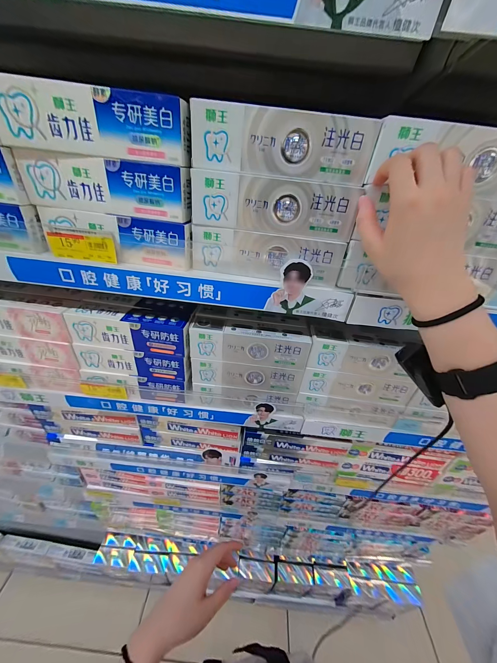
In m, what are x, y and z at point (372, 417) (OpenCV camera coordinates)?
(0.223, 0.154, 0.438)

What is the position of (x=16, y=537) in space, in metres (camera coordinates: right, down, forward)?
(-0.871, 0.776, 0.918)

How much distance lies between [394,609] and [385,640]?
0.342 meters

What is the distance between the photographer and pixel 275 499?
69.1 cm

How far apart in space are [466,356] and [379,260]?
0.114 metres

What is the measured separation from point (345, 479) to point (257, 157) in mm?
674

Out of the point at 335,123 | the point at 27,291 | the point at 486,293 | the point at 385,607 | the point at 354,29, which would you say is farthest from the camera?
the point at 385,607

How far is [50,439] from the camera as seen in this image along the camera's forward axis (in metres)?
0.574

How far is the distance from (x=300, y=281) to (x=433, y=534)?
3.176ft

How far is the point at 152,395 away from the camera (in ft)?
1.468

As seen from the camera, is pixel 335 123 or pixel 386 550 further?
pixel 386 550

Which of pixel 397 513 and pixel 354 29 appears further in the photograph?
pixel 397 513

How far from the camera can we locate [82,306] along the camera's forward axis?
0.387 metres

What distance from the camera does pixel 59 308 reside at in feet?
1.237

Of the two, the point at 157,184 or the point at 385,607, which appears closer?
the point at 157,184

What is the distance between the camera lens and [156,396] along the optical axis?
44.9cm

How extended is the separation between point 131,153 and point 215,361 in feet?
0.939

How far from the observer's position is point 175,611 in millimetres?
309

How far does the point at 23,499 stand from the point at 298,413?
1106mm

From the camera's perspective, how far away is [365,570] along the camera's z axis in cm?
91.8

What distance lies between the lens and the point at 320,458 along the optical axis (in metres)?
0.548

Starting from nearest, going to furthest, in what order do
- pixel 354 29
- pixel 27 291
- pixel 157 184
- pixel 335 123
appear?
pixel 354 29 < pixel 335 123 < pixel 157 184 < pixel 27 291

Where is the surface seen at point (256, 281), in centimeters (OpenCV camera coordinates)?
(1.0, -6.3, 31.0)
